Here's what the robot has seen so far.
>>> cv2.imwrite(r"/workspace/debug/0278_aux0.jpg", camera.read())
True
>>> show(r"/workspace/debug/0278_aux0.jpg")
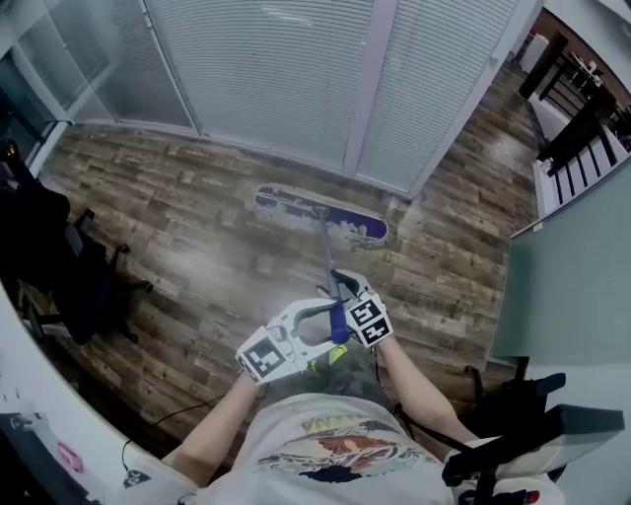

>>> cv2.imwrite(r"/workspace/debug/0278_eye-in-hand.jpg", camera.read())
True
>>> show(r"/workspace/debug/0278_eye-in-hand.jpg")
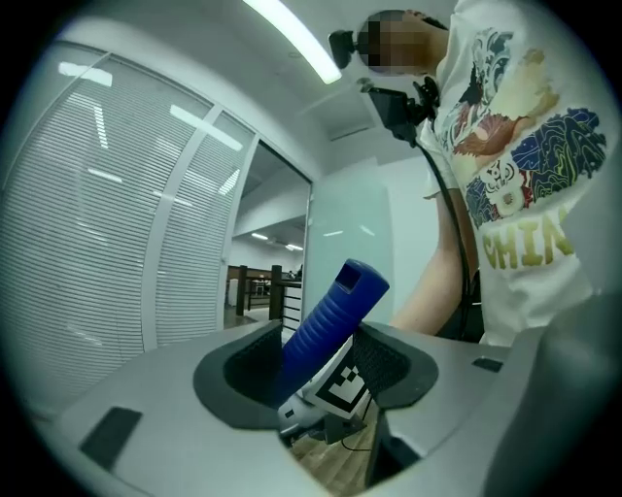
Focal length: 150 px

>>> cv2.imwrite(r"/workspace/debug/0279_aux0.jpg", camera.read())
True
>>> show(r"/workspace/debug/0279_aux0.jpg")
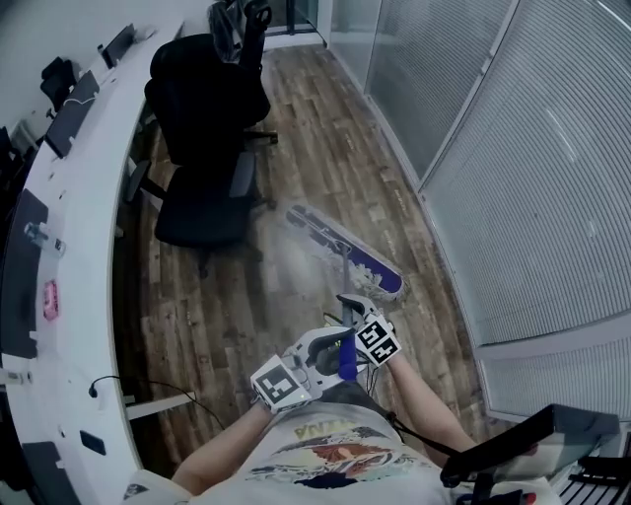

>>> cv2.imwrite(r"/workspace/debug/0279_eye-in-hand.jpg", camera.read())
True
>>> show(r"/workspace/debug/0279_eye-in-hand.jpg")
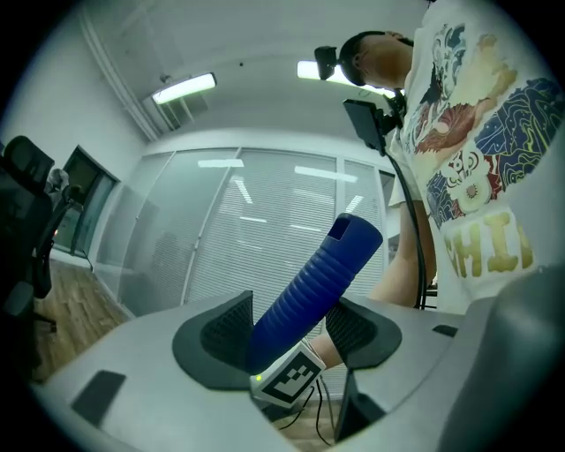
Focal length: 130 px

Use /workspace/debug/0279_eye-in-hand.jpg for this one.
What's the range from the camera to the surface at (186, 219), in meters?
about 1.20 metres

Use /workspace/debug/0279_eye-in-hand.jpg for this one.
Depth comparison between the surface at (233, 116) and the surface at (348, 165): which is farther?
the surface at (233, 116)

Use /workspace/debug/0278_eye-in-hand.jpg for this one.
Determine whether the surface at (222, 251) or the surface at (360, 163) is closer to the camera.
the surface at (222, 251)

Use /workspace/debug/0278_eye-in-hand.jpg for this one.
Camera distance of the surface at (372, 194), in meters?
about 1.44 metres

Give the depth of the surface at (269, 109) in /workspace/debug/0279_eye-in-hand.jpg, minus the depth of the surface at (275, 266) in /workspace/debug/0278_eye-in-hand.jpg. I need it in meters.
-0.95 metres

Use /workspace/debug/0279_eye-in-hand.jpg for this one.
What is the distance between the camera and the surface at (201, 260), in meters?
about 1.06 metres

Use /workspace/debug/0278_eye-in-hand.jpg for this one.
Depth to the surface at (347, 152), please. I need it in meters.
about 2.27 metres

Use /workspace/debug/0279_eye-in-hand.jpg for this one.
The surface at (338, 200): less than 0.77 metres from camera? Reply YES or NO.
NO

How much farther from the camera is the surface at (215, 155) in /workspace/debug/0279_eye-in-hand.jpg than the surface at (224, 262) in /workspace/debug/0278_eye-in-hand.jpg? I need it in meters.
0.55 metres

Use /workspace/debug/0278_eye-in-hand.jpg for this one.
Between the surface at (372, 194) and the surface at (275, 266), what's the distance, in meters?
about 2.17 metres

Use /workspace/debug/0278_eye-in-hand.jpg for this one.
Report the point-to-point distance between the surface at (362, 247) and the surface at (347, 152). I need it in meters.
about 1.87 metres

